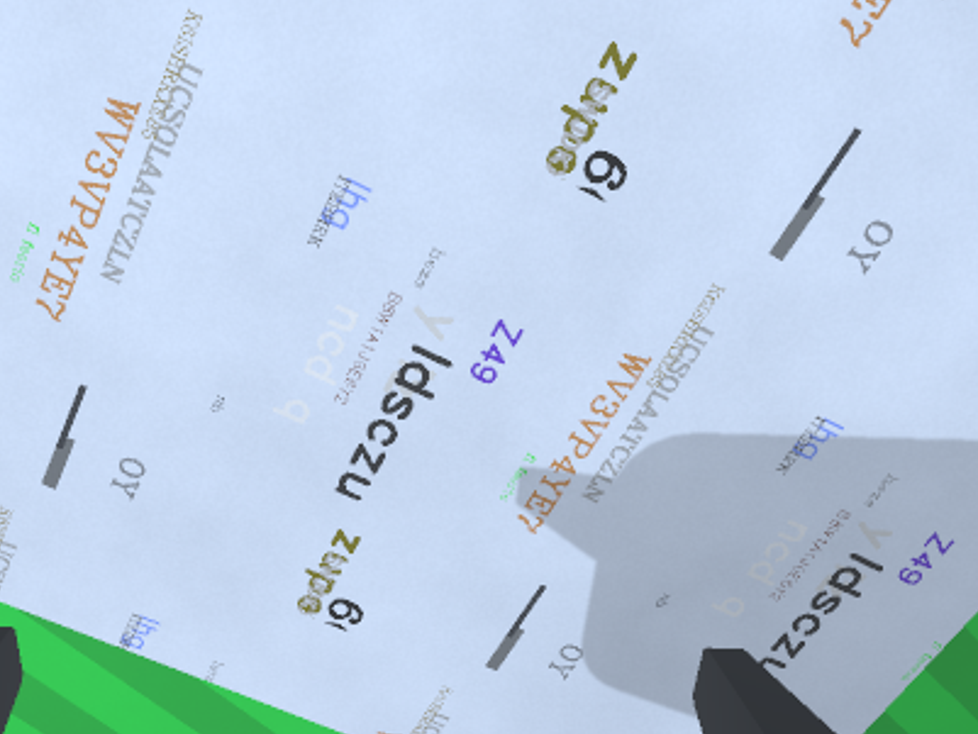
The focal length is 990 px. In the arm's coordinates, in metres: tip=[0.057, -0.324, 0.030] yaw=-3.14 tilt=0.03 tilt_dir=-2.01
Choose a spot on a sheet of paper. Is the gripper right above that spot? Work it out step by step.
Sheet of paper: pixel (381, 276)
Spot straight below the gripper: (358, 373)
Offset right in the picture ≈ 0.004 m
Offset up in the picture ≈ 0.019 m
Picture right, in the arm's axes = (cos(yaw), sin(yaw)) = (cos(-3.14), sin(-3.14)) = (-1.000, -0.002)
Picture up, in the arm's axes = (-sin(yaw), cos(yaw)) = (0.002, -1.000)
Move = offset right × picture right + offset up × picture up = 0.004 × (-1.000, -0.002) + 0.019 × (0.002, -1.000) = (-0.004, -0.019) m
New position = tip + move = (0.057, -0.324) + (-0.004, -0.019) = (0.053, -0.343) m
Length of the move = √((-0.004)² + (-0.019)²) = 0.019 m
Lined up (within 0.02 m)? 0.019 < 0.02, so yes
